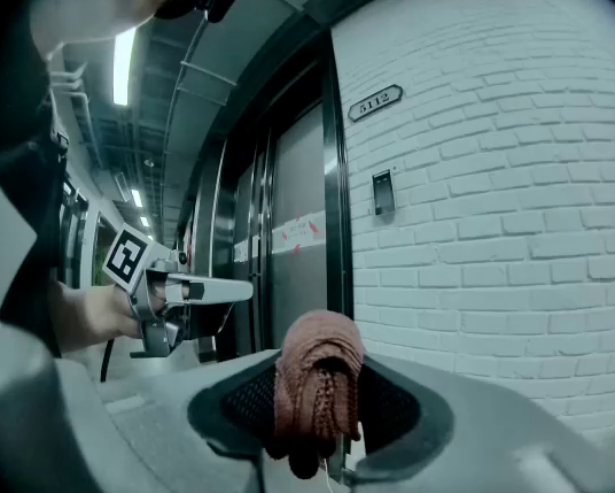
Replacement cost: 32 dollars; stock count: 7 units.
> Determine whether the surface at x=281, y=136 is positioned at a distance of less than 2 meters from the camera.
Yes.
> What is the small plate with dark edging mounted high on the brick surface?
It is a sign bearing a number, apparently a room number.
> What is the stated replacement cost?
32 dollars
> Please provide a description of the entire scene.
The scene shows an indoor corridor with a white-painted brick wall, dark-framed doors and strip lights on the ceiling. A reddish-brown bunched fabric is held in the foreground, while a forearm and a metallic device bearing a black-and-white square marker appear on the left.
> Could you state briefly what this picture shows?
The picture shows a gripper holding a bunched reddish-brown fabric in a corridor beside a white brick wall and dark-framed doors.
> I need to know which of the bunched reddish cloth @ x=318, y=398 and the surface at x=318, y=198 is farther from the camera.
surface at x=318, y=198
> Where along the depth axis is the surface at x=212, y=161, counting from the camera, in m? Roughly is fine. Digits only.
2.5
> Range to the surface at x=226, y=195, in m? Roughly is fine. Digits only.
2.3
